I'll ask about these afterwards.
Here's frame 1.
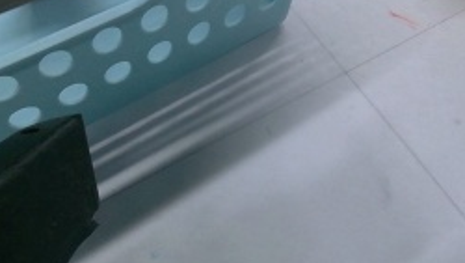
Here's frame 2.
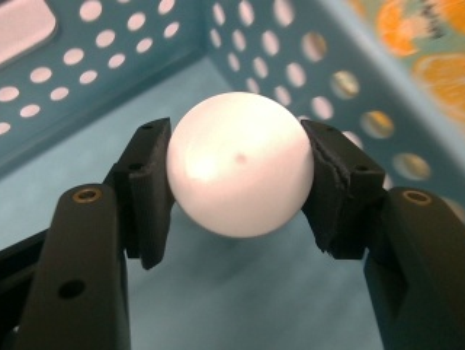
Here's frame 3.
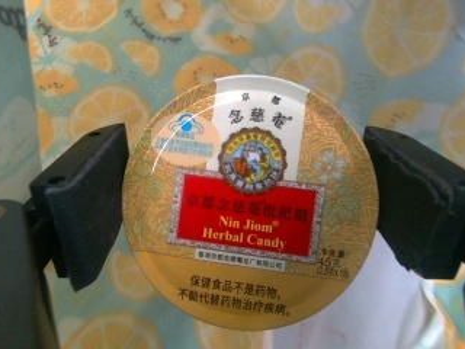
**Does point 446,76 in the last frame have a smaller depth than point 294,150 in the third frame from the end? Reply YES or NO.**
NO

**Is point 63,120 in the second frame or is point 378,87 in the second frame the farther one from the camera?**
Point 63,120 in the second frame

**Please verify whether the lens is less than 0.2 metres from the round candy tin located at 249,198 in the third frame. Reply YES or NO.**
YES

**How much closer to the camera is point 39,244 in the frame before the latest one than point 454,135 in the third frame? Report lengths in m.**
0.108 metres

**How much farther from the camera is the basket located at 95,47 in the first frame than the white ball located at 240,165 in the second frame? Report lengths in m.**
0.040 metres

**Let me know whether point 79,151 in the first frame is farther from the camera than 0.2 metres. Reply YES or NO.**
NO

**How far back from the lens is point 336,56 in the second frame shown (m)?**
0.093 metres

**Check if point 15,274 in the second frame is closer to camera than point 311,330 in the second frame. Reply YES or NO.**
YES

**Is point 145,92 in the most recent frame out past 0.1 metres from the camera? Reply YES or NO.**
YES

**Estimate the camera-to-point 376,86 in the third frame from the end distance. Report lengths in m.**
0.160 metres

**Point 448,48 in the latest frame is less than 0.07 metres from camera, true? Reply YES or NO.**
NO

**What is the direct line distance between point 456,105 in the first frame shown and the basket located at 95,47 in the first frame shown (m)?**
0.134 metres

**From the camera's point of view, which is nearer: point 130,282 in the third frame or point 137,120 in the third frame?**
Point 130,282 in the third frame

